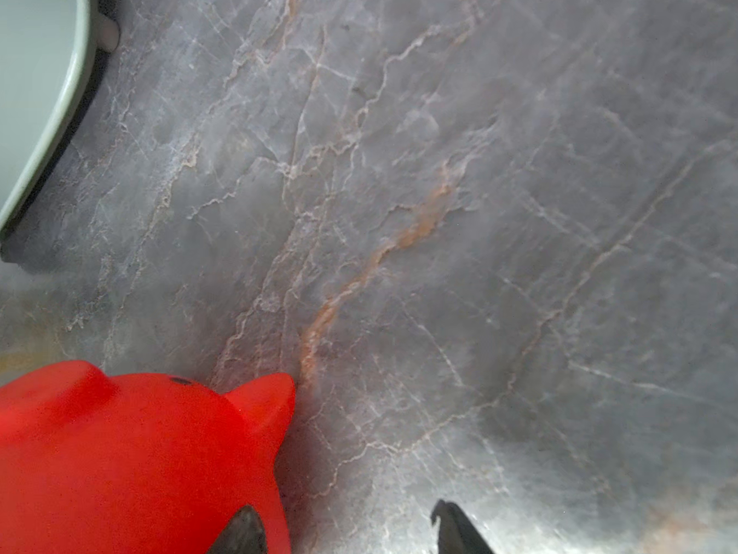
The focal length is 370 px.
<question>How far do the fingertips need to slide left or right to match up with the red piggy bank at pixel (45, 538), in centimetres?</question>
<answer>left by 7.1</answer>
